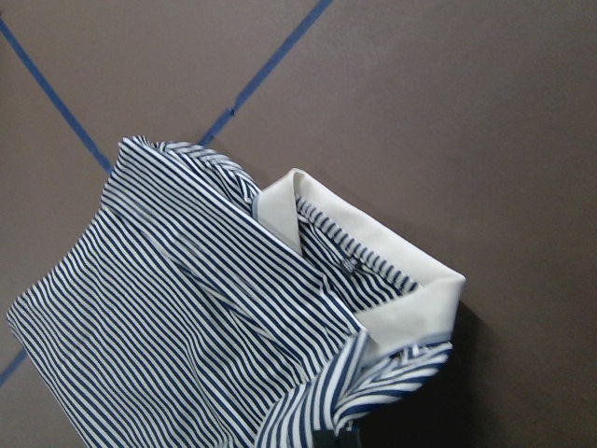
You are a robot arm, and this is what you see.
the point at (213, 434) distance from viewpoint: 33.8 cm
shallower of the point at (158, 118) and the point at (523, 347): the point at (523, 347)
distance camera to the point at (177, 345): 36.2 cm
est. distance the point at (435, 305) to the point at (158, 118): 30.5 cm
